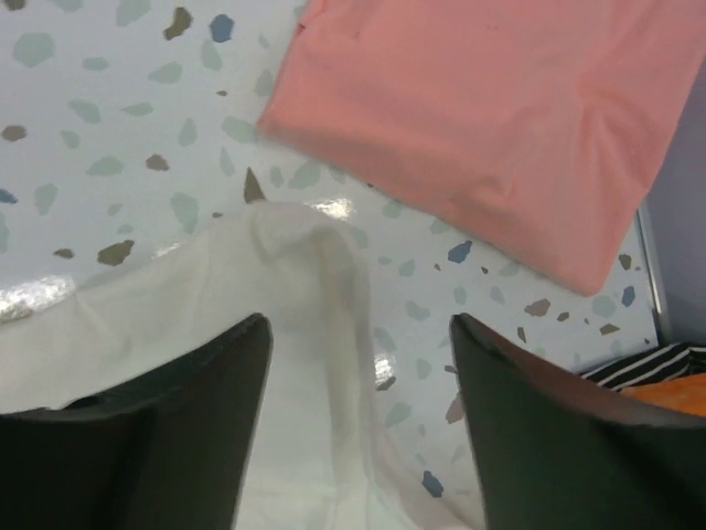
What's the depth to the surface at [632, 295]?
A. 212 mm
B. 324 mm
B.
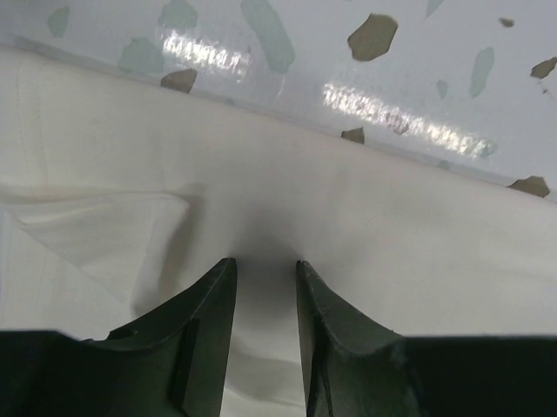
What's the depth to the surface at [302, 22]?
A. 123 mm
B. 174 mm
A.
